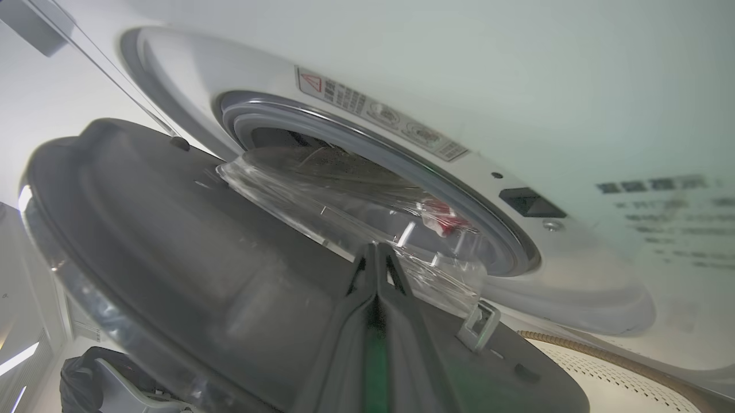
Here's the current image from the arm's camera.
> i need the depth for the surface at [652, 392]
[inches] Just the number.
11.4
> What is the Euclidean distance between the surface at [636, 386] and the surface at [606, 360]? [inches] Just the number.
1.5
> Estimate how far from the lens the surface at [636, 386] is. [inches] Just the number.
12.2
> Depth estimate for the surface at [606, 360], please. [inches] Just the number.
12.9
